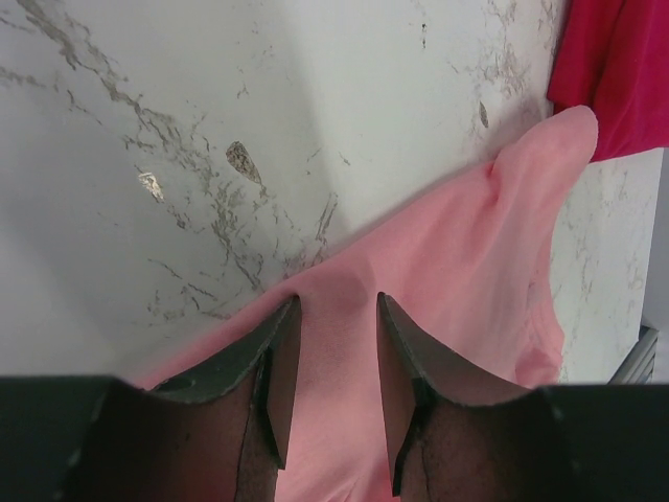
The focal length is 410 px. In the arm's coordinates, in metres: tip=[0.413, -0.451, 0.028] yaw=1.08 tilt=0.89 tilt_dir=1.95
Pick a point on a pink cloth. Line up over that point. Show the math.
Pink cloth: at (461, 256)
Going straight down, the gripper lands at: (326, 299)
Gap right in the image ≈ 0.071 m
Gap up in the image ≈ 0.006 m
Image right, in the arm's axes = (cos(yaw), sin(yaw)) = (cos(1.08), sin(1.08)) = (0.471, 0.882)
Image up, in the arm's axes = (-sin(yaw), cos(yaw)) = (-0.882, 0.471)
Move = gap right · image right + gap up · image up = 0.071 · (0.471, 0.882) + 0.006 · (-0.882, 0.471) = (0.028, 0.065) m
New position = tip + move = (0.413, -0.451) + (0.028, 0.065) = (0.441, -0.386) m
Distance to move = √(0.028² + 0.065²) = 0.071 m
Lined up before the move (within 0.02 m)? 0.071 ≥ 0.02, so no
